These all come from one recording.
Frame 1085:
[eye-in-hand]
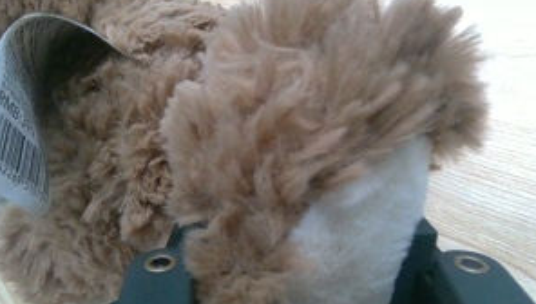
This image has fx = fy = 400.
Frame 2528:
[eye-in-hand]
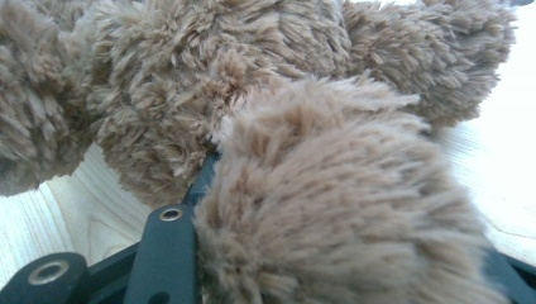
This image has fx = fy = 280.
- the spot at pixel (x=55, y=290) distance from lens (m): 0.052
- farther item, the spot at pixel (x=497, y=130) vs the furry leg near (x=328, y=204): spot at pixel (x=497, y=130)
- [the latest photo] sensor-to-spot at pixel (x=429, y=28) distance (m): 0.107
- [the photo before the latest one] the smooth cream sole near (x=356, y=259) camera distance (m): 0.070
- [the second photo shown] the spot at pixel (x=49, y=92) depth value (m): 0.094
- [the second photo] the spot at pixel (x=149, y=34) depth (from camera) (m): 0.092
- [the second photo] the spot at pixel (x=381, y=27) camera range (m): 0.107
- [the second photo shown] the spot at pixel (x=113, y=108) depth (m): 0.098
